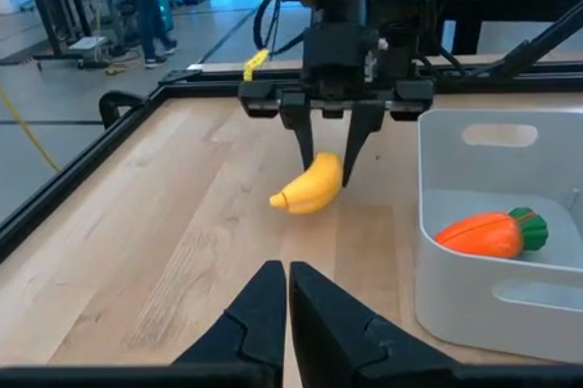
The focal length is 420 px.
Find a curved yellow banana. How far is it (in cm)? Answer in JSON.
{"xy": [308, 193], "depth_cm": 35.8}
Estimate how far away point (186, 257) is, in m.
0.361
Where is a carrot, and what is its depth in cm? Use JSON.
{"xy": [497, 234], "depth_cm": 29.0}
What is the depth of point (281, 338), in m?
0.066
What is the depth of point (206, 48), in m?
3.783
